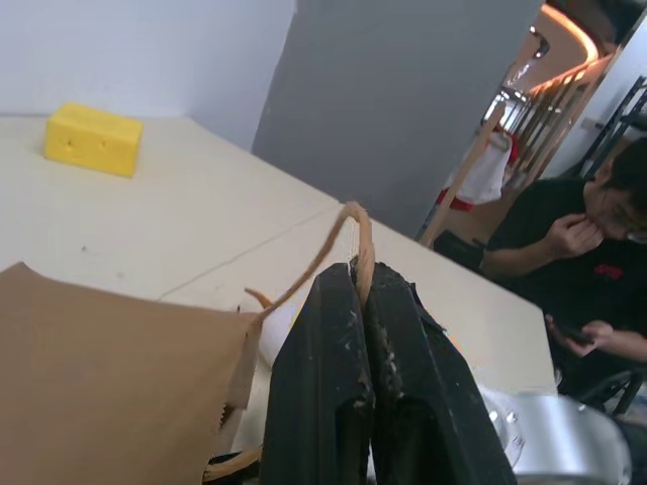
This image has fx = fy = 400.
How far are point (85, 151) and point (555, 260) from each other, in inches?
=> 37.0
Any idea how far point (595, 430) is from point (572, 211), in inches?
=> 31.6
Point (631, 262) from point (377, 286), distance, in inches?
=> 41.8
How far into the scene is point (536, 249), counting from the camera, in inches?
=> 35.6
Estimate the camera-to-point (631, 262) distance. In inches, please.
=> 35.0
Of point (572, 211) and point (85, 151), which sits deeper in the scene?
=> point (572, 211)
